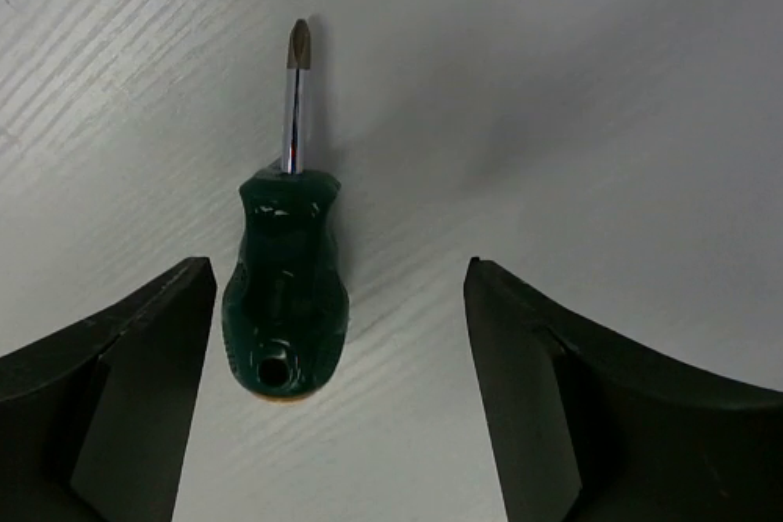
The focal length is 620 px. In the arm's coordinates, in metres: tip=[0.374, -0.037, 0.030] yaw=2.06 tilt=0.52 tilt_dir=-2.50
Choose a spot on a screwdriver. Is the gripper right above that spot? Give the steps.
Screwdriver: at (284, 297)
Spot straight below the gripper: (339, 257)
Gap right in the image ≈ -0.012 m
Gap up in the image ≈ -0.006 m
Image right, in the arm's axes = (cos(yaw), sin(yaw)) = (cos(2.06), sin(2.06)) = (-0.470, 0.883)
Image up, in the arm's axes = (-sin(yaw), cos(yaw)) = (-0.883, -0.470)
Move = gap right · image right + gap up · image up = -0.012 · (-0.470, 0.883) + (-0.006) · (-0.883, -0.470) = (0.011, -0.008) m
New position = tip + move = (0.374, -0.037) + (0.011, -0.008) = (0.385, -0.045) m
Length of the move = √(0.011² + (-0.008)²) = 0.014 m
Lined up (within 0.02 m)? 0.014 < 0.02, so yes
